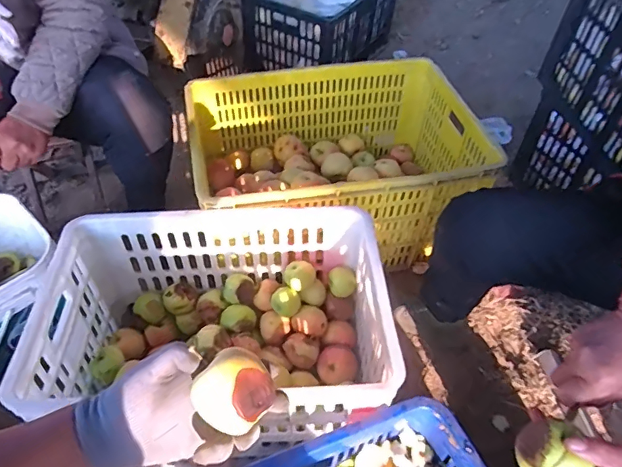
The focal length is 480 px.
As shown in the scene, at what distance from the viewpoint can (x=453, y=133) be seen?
45.36 inches

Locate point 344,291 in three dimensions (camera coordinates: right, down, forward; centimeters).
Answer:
(6.7, 11.5, 95.6)

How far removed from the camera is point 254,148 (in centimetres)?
126.0

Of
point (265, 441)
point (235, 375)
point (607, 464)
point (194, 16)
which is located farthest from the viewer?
point (194, 16)

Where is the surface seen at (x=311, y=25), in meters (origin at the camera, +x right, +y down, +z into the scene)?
(0.001, -0.624, 1.457)

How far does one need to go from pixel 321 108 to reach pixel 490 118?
2.012 ft

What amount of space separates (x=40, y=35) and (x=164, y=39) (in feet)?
1.907

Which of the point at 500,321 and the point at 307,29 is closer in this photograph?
the point at 500,321

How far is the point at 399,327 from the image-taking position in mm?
1010

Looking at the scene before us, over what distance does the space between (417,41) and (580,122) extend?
1.025 metres

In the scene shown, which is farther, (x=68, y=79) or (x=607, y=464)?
(x=68, y=79)

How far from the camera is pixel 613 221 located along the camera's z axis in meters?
0.639

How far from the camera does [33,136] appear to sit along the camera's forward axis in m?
0.840

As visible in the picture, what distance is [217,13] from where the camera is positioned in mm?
1472

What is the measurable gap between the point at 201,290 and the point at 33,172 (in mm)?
722

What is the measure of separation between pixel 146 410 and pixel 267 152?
3.013ft

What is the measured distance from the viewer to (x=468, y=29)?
2.018 m

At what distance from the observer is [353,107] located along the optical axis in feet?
4.164

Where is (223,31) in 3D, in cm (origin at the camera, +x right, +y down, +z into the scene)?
(-27.4, -63.4, 152.4)

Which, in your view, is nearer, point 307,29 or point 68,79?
point 68,79

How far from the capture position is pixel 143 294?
98.7cm

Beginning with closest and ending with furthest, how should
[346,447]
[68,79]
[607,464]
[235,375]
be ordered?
[235,375] → [607,464] → [346,447] → [68,79]

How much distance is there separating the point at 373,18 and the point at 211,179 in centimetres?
89.8
